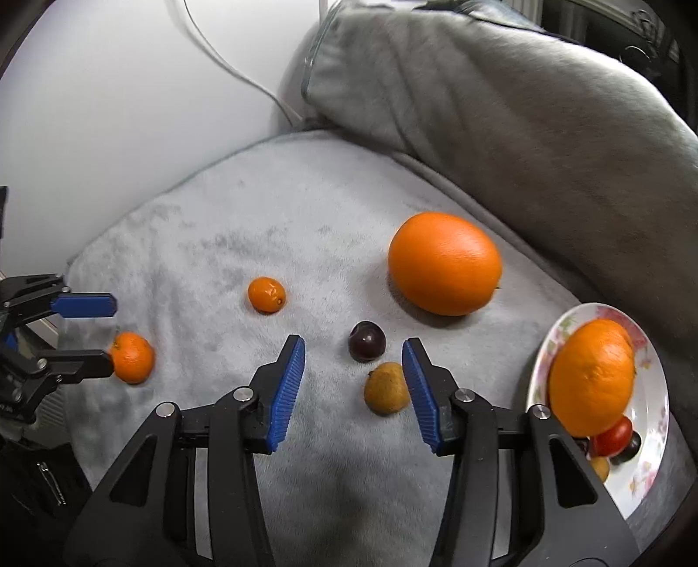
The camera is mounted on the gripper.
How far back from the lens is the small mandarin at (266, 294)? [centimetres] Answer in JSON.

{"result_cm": 17.5}

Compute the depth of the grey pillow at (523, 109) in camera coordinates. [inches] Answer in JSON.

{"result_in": 5.7}

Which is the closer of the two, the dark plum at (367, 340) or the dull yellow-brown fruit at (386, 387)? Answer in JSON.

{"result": "dull yellow-brown fruit"}

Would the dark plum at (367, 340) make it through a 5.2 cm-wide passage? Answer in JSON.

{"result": true}

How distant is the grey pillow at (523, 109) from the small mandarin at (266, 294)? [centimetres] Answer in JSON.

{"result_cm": 23.7}

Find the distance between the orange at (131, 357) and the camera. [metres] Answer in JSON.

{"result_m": 0.129}

